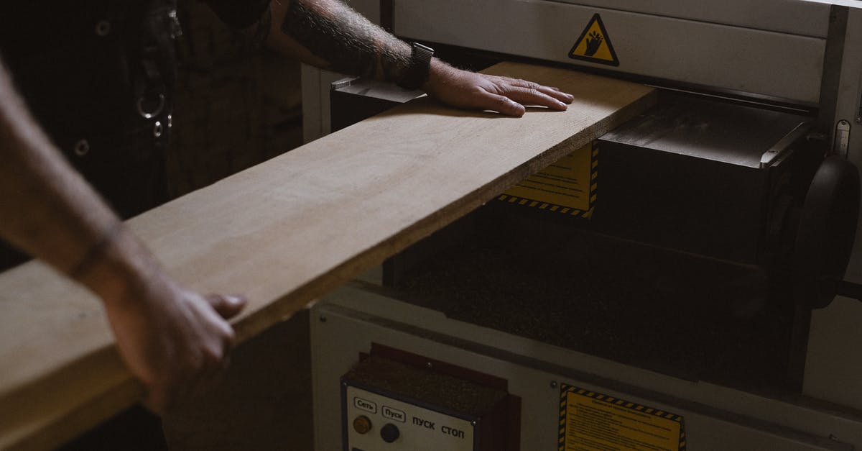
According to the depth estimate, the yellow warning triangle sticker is 2.1 m from the camera.
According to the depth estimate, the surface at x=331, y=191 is 1.8 m from the camera.
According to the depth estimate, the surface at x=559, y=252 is 2.4 m from the camera.
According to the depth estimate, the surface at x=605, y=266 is 2.4 m from the camera.
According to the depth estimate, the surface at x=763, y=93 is 2.0 m from the camera.
